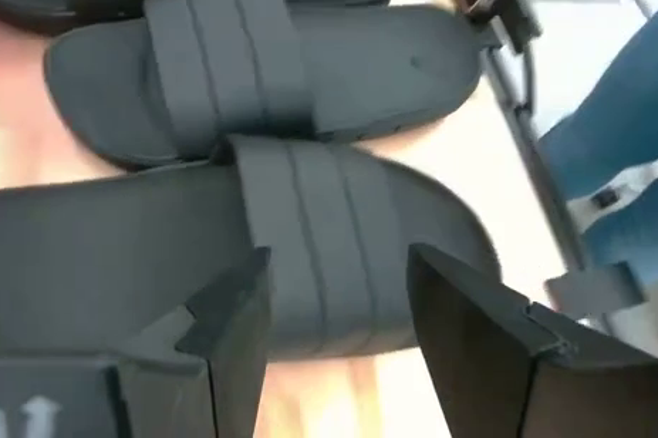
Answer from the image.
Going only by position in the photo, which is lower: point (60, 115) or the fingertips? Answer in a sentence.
In the photo, the fingertips appear lower than point (60, 115).
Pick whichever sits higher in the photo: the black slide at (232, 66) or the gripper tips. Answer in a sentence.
In the photo, the black slide at (232, 66) appears higher than the gripper tips.
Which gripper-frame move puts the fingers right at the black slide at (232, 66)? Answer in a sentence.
You'd move 44 mm left, 34 mm up and 129 mm forward.
